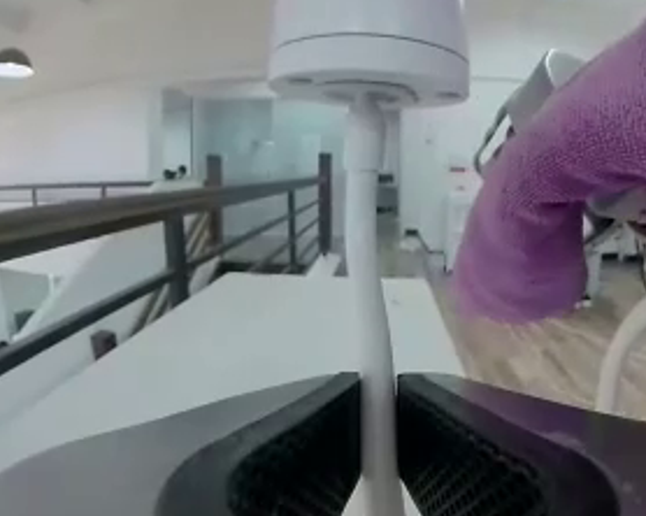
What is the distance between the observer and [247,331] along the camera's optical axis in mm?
761

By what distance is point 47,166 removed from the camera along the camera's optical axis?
4.92 meters

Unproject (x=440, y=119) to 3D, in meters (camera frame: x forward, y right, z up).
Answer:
(3.691, 1.342, 1.593)

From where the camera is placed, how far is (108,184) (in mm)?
4682

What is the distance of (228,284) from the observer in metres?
1.04

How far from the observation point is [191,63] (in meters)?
4.23

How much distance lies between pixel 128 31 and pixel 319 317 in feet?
18.00

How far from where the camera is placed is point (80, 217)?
2.084 ft

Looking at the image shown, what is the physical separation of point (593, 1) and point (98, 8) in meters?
6.87

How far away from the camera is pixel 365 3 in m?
0.09

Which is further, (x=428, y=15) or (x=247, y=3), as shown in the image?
(x=247, y=3)

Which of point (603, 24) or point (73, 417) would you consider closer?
point (73, 417)

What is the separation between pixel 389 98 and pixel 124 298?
0.97 m

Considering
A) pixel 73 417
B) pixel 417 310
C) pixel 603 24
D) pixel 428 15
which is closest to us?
pixel 428 15

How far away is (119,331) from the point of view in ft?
9.79

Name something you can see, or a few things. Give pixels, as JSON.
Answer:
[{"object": "white cable", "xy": [370, 307]}]

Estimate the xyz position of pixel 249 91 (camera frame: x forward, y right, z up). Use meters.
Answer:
(5.728, -1.348, 2.871)

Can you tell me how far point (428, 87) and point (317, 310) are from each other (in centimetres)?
79.4
